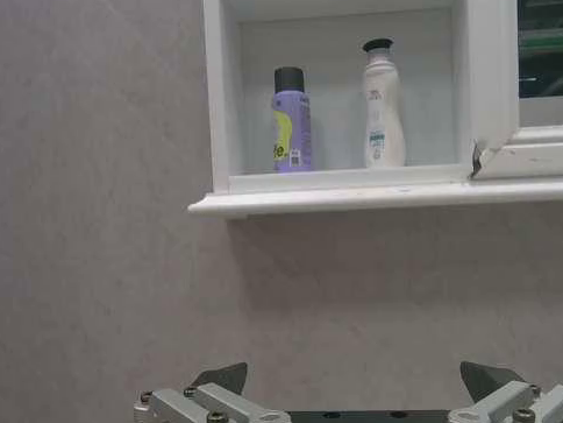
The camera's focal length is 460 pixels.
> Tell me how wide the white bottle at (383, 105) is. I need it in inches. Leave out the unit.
1.4
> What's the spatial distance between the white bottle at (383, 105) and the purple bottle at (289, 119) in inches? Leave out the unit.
4.2
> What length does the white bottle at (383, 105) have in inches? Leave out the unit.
5.7
